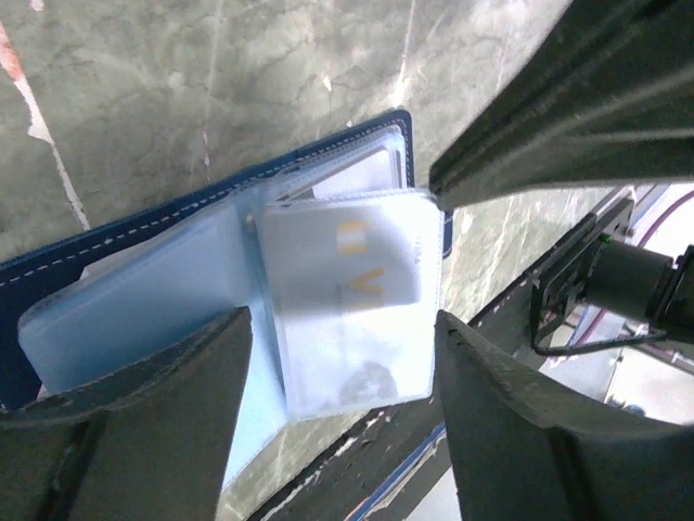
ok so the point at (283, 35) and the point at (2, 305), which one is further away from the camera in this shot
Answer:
The point at (283, 35)
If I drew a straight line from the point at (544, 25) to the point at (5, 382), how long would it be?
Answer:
Around 27.2 cm
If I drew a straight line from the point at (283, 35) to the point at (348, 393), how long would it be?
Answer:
Around 11.9 cm
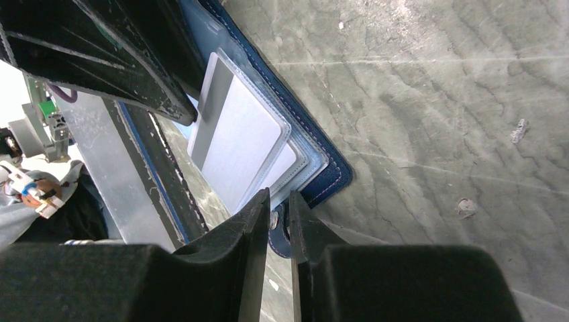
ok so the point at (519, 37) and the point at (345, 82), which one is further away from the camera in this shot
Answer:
The point at (345, 82)
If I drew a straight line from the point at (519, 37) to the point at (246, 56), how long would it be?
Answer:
Around 10.3 cm
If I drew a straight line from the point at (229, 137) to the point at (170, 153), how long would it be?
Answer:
Around 13.1 cm
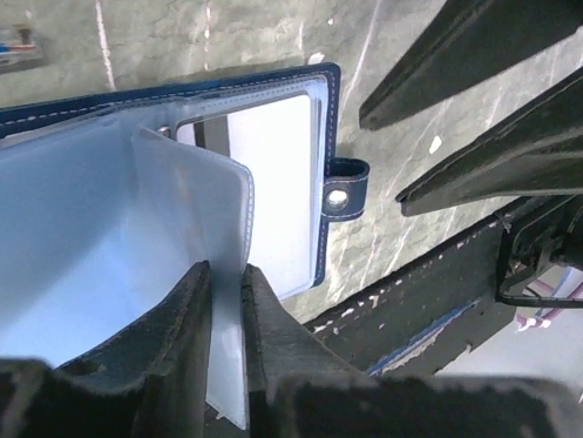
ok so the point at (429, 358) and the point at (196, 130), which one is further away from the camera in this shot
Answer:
The point at (429, 358)
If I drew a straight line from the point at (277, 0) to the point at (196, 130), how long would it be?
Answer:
Around 5.8 cm
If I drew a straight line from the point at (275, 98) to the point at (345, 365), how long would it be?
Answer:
Around 11.7 cm
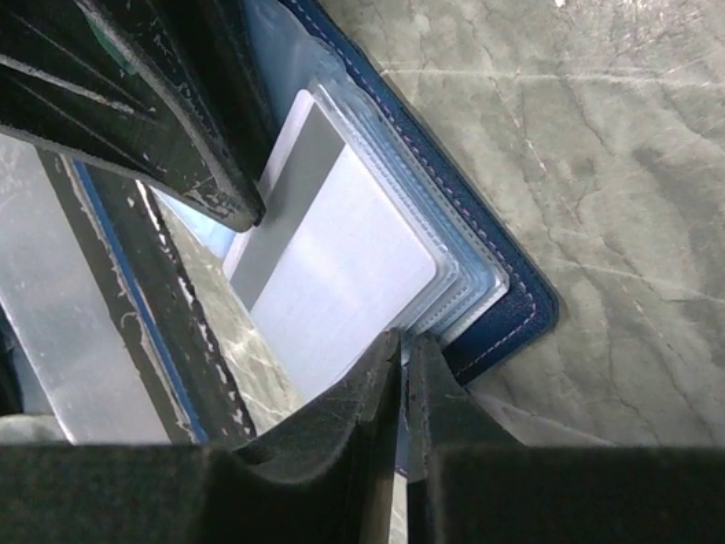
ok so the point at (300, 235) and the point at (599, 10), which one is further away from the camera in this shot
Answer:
The point at (300, 235)
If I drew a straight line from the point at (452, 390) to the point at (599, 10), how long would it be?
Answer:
Around 6.7 cm
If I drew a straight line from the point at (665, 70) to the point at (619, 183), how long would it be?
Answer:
Around 2.0 cm
